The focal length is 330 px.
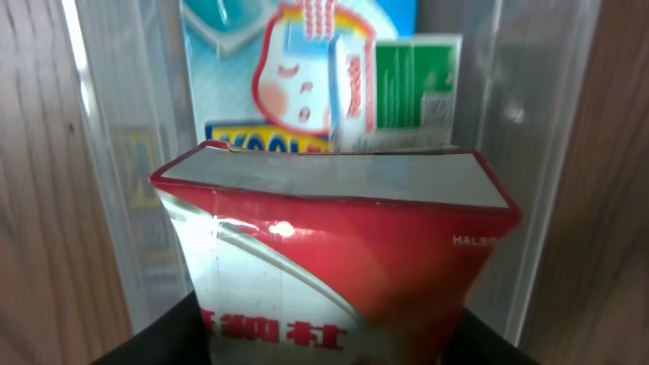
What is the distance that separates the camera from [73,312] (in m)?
0.20

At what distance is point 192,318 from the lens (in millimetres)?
67

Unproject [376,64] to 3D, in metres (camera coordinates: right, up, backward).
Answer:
(0.021, 0.044, -0.124)

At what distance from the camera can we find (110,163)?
173 mm

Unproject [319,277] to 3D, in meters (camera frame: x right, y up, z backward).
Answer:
(0.000, -0.018, -0.060)

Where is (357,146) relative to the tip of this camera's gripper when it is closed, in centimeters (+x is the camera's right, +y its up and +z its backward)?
(1.5, 4.9, -3.7)

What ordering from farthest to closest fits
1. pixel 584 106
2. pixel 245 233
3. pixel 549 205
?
pixel 549 205
pixel 584 106
pixel 245 233

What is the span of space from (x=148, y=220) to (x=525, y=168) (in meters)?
0.24

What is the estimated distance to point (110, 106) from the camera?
0.16 m

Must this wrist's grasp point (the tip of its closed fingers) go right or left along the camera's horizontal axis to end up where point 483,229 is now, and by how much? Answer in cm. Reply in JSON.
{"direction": "right", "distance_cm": 2.7}

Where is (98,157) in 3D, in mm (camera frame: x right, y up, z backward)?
(-116, 12, -171)

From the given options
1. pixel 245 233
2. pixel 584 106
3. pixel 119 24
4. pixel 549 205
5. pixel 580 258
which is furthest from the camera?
pixel 580 258

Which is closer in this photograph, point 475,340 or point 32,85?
point 475,340

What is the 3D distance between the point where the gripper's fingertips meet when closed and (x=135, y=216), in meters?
0.14

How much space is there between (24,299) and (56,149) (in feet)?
0.31

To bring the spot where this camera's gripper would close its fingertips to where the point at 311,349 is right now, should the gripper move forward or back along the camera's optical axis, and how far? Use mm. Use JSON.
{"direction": "back", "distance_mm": 29}

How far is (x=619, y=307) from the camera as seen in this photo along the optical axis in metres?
0.28

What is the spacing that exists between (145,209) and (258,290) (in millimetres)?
149

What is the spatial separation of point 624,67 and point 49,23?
0.33 meters

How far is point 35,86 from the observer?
0.16 meters

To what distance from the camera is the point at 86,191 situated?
0.573ft

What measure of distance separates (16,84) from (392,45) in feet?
0.57

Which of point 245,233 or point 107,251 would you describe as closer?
point 245,233

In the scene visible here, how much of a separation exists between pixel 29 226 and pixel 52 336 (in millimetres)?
73

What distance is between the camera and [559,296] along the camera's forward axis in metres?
0.27

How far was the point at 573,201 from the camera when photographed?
23.7 centimetres
